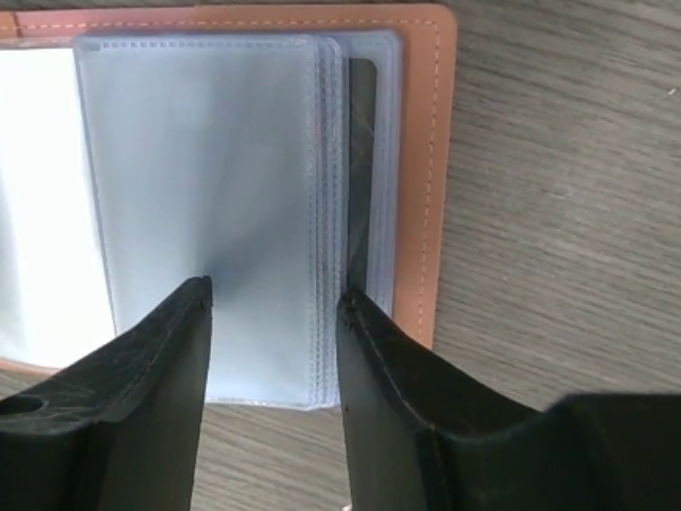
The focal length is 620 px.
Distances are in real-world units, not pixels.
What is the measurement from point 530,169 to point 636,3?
4.0 cm

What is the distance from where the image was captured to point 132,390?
0.265 feet

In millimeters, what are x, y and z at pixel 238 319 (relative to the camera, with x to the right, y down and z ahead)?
(-27, 17, 159)

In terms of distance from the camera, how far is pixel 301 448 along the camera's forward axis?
0.184m

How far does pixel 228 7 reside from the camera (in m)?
0.136

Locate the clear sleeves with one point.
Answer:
[202, 162]

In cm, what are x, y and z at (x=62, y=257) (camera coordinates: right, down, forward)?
(-7.7, 0.1, 16.4)

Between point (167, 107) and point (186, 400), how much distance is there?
6.8cm

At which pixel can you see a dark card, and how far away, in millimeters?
(360, 147), 144 millimeters

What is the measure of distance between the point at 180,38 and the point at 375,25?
0.044 metres

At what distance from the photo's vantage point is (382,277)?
0.157 metres

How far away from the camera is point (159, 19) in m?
0.139

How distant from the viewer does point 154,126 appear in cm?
14.1

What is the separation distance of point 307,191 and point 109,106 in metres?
0.051

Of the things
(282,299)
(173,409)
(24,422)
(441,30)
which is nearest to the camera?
(24,422)

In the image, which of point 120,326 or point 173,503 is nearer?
point 173,503

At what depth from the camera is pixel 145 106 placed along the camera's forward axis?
0.139 m

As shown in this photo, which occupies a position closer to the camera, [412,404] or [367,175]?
[412,404]

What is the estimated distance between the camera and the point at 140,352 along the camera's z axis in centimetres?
9.6
